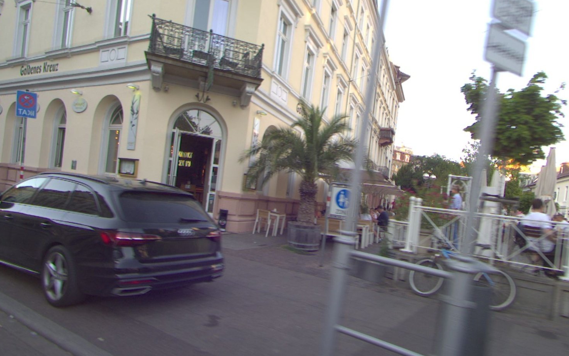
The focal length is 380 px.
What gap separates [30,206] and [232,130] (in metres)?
7.68

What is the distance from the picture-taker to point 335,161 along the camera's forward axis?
987 cm

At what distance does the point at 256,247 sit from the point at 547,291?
6.80 metres

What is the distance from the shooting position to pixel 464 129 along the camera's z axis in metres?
7.74

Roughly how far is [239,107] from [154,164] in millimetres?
3112

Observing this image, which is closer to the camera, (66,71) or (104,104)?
(104,104)

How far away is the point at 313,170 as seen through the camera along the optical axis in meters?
11.1

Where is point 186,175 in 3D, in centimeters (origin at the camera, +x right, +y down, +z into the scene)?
(-492, -8, 1994)

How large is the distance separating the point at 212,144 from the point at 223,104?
49.7 inches

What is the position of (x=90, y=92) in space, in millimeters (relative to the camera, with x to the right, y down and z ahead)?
(-6494, -2721, 13702)

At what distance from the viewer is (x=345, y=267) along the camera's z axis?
8069 millimetres

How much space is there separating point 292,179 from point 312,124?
7.11m

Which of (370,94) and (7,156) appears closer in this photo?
(370,94)

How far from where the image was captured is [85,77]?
13.7 m

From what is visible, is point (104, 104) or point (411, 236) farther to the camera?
point (104, 104)

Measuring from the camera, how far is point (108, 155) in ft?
45.1

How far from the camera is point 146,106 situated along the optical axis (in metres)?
11.8

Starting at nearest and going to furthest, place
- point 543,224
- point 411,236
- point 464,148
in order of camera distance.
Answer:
point 543,224 → point 411,236 → point 464,148

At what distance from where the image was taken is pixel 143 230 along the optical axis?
13.5 ft

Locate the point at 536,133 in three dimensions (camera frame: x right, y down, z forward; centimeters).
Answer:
(440, -75, 632)

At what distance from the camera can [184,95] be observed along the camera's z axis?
12020 millimetres

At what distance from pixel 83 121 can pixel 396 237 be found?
11.6 m

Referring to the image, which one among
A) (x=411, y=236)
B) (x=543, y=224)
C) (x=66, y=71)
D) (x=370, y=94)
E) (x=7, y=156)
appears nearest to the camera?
(x=370, y=94)
